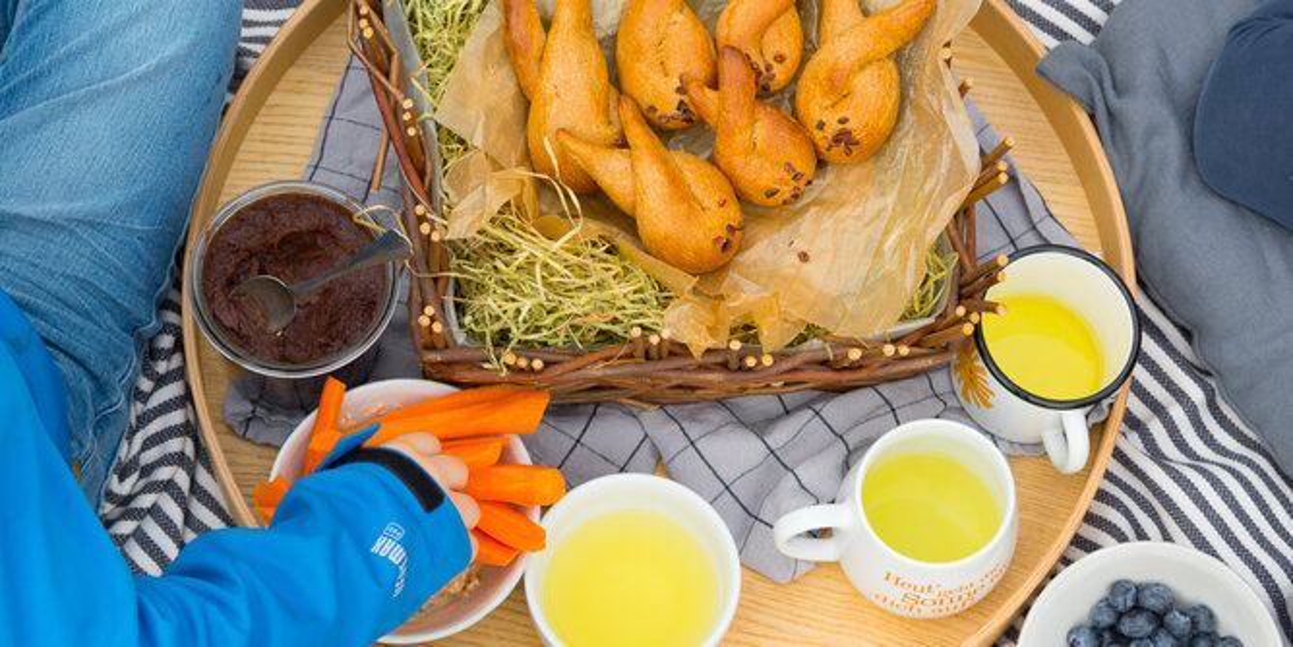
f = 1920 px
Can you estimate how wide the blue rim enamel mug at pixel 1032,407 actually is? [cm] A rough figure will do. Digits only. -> 8
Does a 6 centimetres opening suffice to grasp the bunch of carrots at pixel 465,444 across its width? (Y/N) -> N
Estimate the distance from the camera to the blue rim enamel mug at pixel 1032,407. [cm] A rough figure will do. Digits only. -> 96
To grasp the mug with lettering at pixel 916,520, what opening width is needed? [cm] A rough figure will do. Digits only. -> 12
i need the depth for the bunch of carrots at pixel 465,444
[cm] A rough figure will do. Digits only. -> 95
